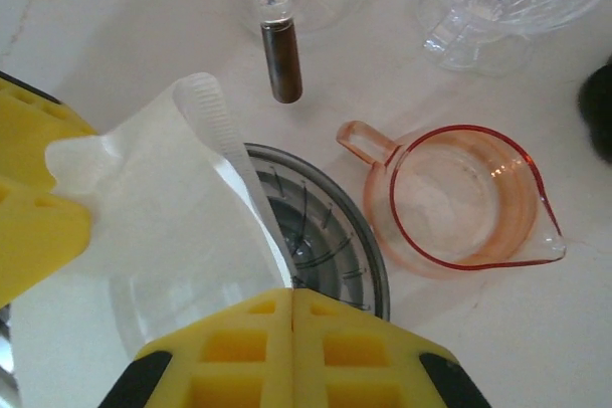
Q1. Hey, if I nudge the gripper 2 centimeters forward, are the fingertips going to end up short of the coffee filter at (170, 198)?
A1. Yes.

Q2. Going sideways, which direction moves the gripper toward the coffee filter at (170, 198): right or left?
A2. left

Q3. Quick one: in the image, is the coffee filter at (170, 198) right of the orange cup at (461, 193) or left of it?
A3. left

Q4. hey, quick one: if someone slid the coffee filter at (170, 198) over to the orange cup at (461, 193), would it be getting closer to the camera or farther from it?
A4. farther

